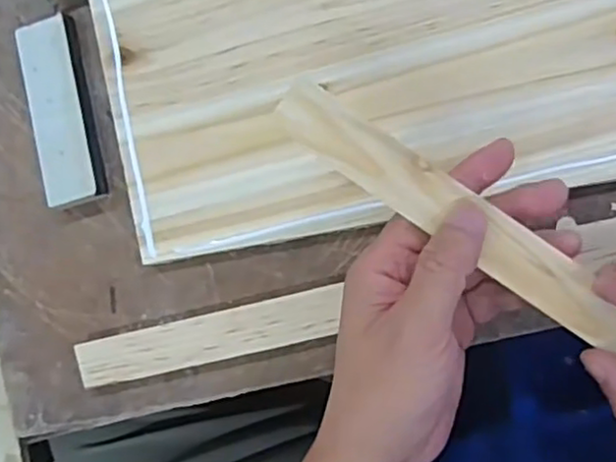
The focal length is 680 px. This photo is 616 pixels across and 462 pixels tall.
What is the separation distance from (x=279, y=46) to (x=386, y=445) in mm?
232

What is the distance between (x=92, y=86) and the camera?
421mm

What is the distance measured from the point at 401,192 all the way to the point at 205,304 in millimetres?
157

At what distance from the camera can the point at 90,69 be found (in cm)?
42.1

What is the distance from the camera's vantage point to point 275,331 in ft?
1.260

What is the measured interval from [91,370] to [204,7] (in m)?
0.224

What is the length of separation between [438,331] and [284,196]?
14.3 cm

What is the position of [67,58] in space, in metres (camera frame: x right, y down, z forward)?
(-0.142, -0.102, 0.409)

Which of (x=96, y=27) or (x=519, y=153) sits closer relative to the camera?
(x=519, y=153)

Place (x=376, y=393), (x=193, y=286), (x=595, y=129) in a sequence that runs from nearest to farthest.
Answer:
1. (x=376, y=393)
2. (x=595, y=129)
3. (x=193, y=286)

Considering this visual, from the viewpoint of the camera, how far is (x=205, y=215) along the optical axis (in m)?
0.401

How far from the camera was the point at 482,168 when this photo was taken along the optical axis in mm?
314

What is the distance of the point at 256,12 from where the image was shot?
0.401 m

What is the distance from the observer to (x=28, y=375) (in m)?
0.421

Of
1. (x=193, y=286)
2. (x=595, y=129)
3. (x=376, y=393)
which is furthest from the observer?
(x=193, y=286)

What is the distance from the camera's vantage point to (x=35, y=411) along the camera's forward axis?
1.379ft

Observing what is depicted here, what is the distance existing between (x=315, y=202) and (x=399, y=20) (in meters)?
0.115

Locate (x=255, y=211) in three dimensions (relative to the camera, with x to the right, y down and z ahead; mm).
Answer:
(-30, -11, 399)

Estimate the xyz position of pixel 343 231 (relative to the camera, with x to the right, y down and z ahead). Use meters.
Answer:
(0.020, 0.000, 0.392)

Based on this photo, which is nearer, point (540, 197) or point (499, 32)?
point (540, 197)

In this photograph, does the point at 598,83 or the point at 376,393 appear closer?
the point at 376,393

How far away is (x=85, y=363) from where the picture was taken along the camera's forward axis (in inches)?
15.96

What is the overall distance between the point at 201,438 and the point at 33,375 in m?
0.179
